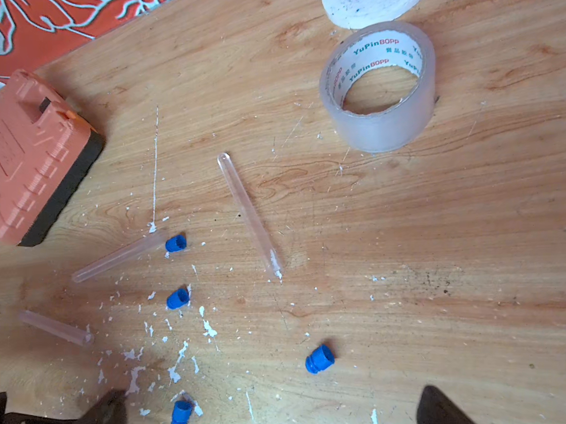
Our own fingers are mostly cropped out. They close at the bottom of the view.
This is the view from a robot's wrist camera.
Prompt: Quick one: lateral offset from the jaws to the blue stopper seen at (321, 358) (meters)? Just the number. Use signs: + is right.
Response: 0.036

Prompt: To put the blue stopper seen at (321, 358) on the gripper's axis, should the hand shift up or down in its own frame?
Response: down

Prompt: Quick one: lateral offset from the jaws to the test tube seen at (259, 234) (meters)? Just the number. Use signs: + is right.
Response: -0.017

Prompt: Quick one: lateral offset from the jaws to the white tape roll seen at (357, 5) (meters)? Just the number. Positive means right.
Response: 0.086

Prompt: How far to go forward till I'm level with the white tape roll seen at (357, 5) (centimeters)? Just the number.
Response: 34.8

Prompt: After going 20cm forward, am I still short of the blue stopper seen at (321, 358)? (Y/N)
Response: N.

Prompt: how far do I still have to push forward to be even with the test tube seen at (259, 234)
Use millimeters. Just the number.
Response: 225

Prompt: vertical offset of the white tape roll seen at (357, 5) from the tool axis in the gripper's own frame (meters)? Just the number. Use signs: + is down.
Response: -0.120

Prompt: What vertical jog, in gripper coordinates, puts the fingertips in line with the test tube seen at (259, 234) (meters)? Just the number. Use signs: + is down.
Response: 0.072

